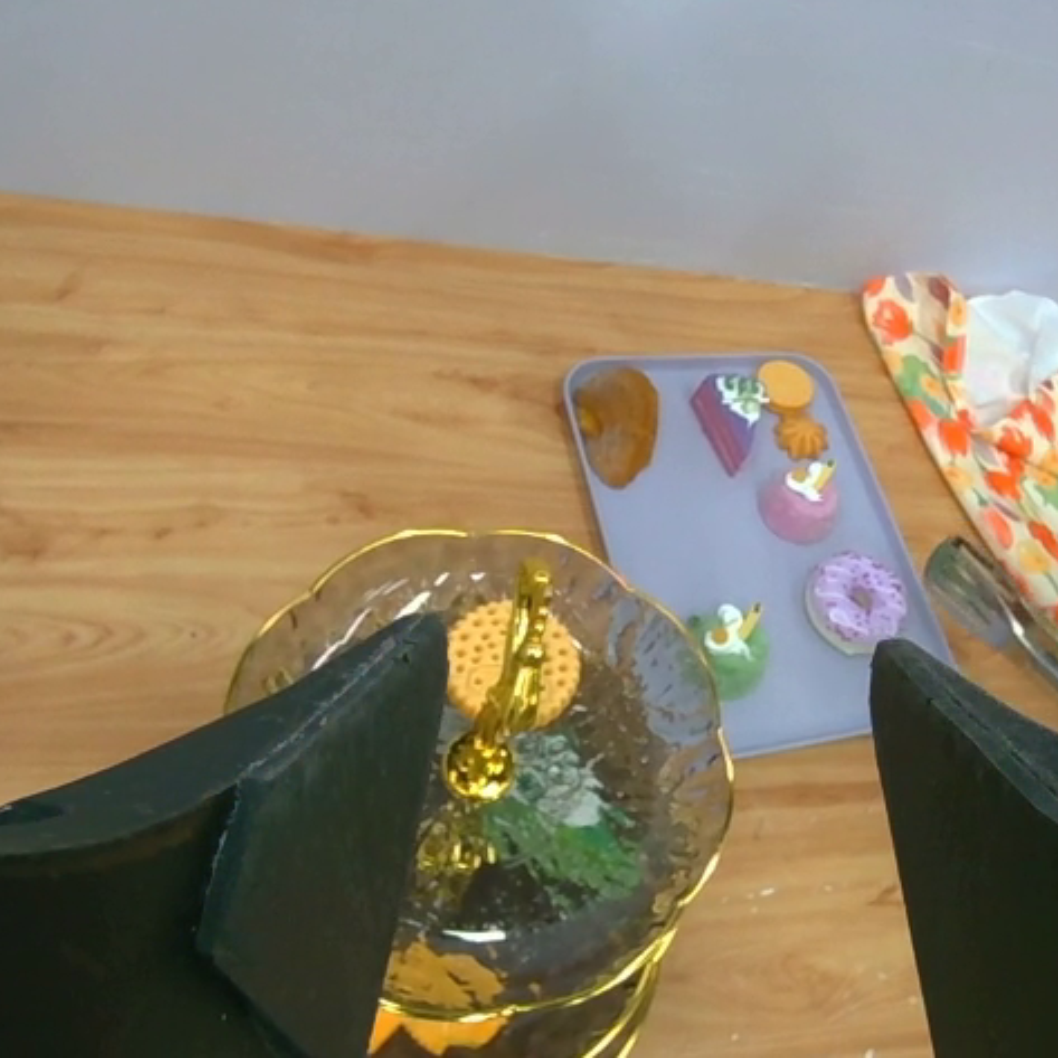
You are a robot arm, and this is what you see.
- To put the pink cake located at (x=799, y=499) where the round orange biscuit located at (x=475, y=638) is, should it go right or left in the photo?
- Left
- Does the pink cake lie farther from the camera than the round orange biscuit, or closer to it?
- Farther
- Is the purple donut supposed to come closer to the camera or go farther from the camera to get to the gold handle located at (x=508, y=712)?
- Closer
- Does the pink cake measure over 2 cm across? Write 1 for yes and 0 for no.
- 1
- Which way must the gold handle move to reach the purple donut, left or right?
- Right
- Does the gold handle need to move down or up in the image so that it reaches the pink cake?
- Up
